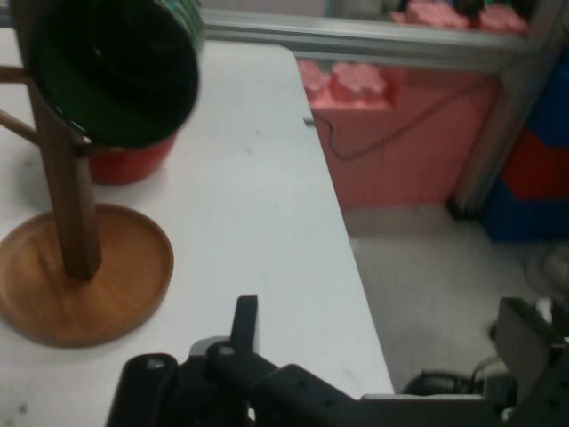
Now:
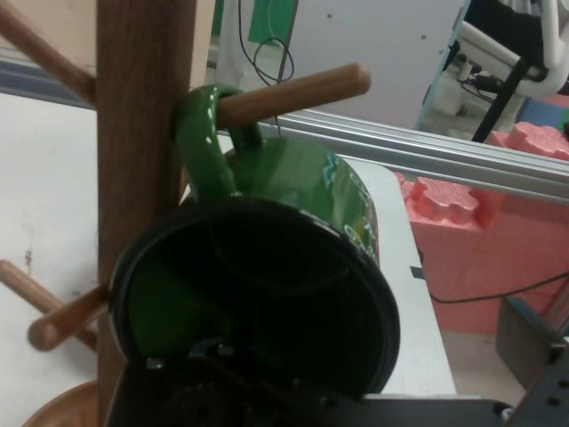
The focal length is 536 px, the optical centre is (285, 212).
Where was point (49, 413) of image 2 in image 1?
[15, 232]
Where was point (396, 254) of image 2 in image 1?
[291, 111]
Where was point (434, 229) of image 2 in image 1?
[350, 112]
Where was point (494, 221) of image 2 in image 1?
[401, 96]
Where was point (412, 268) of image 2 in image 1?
[304, 119]
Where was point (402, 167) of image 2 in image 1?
[313, 54]
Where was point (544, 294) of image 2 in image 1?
[456, 159]
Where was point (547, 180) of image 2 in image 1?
[437, 49]
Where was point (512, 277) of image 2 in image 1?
[425, 147]
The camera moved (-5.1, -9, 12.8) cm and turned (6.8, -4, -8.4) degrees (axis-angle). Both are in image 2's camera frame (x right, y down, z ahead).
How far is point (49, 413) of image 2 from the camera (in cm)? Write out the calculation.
Same point in image 1: (15, 232)
Lens distortion: small
Corrected for the turn = (15, 232) rotated by (-6.8, 4, 8.4) degrees = (54, 258)
Disparity in y = 258 − 413 = -155 px
Pixels from centre = 258 − 212 = 46 px
Depth = (focal length × move down − pixels from centre × move ahead) / disparity = (536 × (-9) − 46 × 12.8) / (-155) = (-4824 − 588.8) / (-155) = -5412.8 / (-155) = 34.9 cm
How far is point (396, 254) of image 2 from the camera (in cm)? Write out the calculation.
Same point in image 1: (291, 111)
Lens distortion: small
Corrected for the turn = (291, 111) rotated by (-6.8, 4, 8.4) degrees = (338, 180)
Disparity in y = 180 − 254 = -74 px
Pixels from centre = 180 − 212 = -32 px
Depth = (focal length × move down − pixels from centre × move ahead) / disparity = (536 × (-9) − (-32) × 12.8) / (-74) = (-4824 − (-409.6)) / (-74) = -4414.4 / (-74) = 59.7 cm
